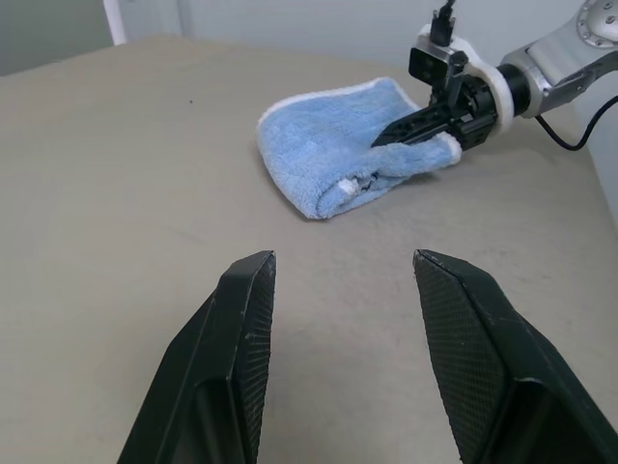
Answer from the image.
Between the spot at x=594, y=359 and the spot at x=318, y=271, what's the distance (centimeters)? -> Straight line: 15.7 cm.
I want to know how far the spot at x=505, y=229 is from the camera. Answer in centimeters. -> The camera is 27.9 cm from the spot at x=505, y=229.
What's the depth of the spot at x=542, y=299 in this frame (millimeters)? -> It's roughly 228 mm from the lens.
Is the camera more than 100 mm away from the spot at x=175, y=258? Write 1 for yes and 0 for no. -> 1
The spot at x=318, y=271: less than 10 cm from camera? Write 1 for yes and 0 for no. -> 0
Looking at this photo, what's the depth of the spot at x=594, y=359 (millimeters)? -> I'd estimate 198 mm.
